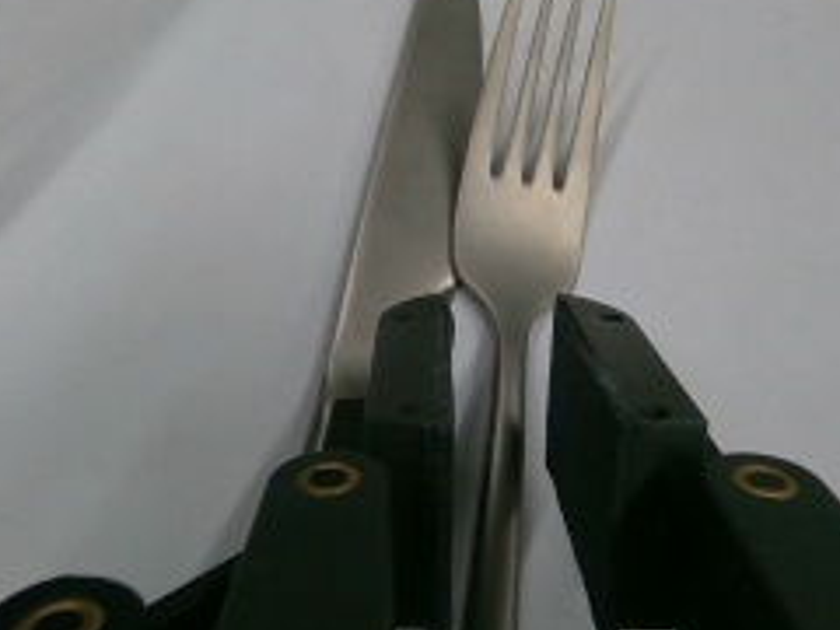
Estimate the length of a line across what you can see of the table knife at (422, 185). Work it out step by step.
Real size ~ 1.6 cm
Opposite edges: (369, 174), (454, 193)
Apparent size = sqrt((454 - 369)**2 + (193 - 174)**2) = 87 px
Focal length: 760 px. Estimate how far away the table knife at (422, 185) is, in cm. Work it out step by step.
Distance = focal length * real size / apparent size = 760 * 1.6 / 87 = 14.0 cm
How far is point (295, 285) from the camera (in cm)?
13.3
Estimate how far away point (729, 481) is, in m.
0.07
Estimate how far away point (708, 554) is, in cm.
6.7
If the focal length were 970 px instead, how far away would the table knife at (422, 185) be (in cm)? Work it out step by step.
Distance = focal length * real size / apparent size = 970 * 1.6 / 87 = 17.8 cm
